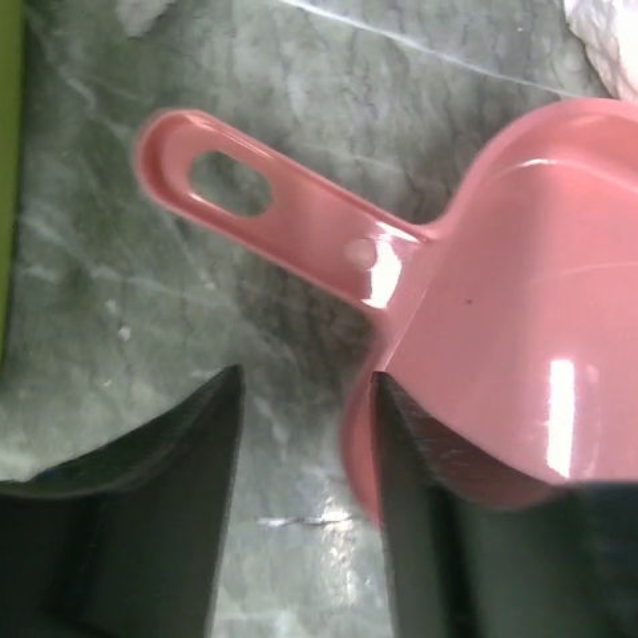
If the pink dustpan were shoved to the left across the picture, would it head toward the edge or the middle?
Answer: the middle
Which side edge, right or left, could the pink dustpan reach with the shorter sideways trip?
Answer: right
